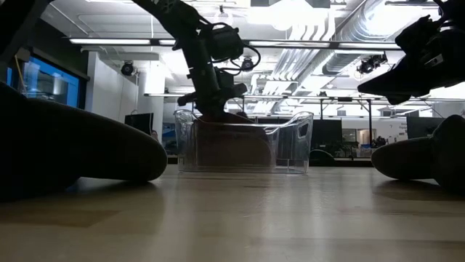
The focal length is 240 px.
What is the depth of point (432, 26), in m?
0.349
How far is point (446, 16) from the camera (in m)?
0.346
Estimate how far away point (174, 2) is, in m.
0.492
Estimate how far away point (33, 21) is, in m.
0.429
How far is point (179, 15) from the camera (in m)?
0.489
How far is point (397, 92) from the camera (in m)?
0.376
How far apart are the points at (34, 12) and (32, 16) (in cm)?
0.9
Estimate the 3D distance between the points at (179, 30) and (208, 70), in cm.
10.3
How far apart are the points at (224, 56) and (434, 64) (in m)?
0.380
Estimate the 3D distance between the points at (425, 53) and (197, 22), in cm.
40.7
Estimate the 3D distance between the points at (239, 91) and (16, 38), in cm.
40.4
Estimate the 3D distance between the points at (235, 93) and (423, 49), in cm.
32.0
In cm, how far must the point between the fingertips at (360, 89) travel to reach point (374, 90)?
2.2
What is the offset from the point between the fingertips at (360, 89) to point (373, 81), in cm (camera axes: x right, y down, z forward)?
1.6, -1.1, -1.3
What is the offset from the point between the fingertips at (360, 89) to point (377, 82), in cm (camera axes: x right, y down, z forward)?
2.0, -0.8, -1.5
